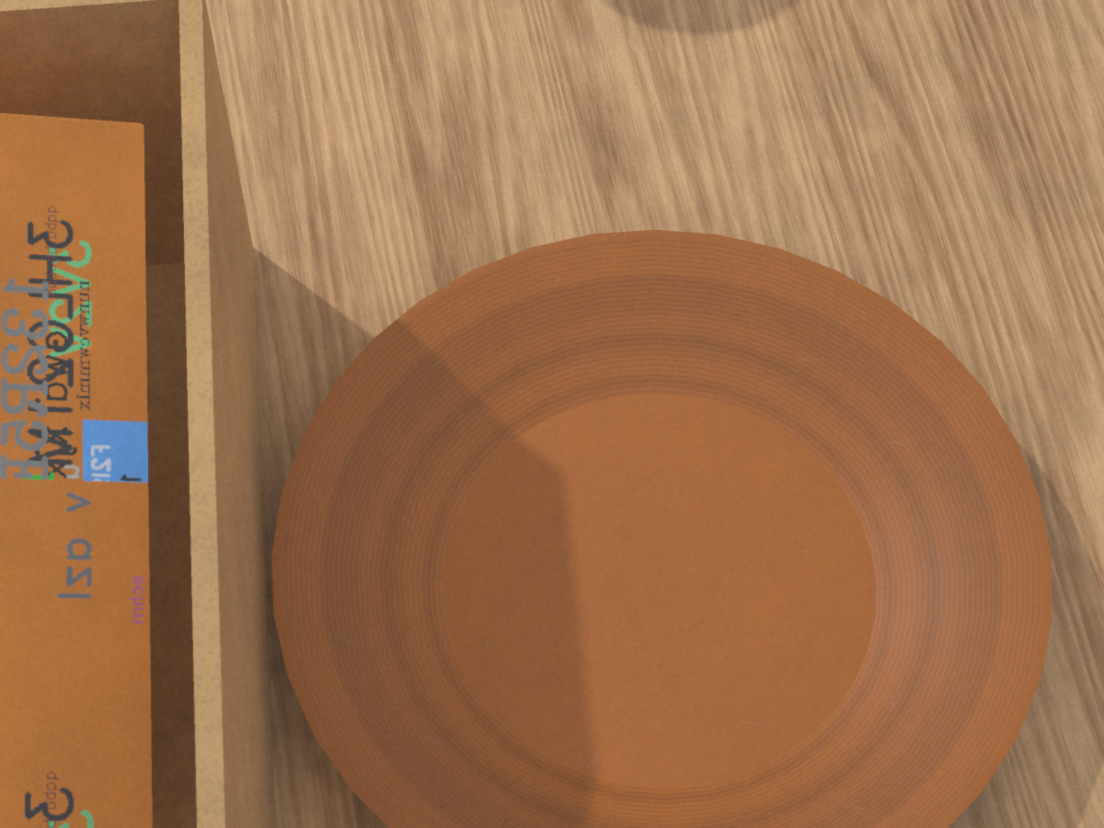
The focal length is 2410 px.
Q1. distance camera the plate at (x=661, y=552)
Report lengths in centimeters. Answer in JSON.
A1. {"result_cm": 64.9}

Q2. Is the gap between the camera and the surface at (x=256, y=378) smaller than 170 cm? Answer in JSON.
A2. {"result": true}

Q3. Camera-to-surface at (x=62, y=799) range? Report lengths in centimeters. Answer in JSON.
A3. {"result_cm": 51.3}

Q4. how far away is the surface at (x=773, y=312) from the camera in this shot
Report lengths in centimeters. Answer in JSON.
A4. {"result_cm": 67.3}

